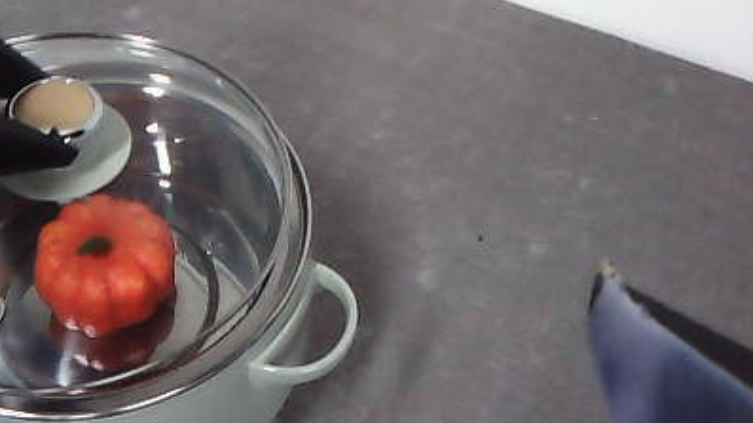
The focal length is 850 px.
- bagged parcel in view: No
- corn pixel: Not in frame
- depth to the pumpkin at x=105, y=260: 47.1 centimetres
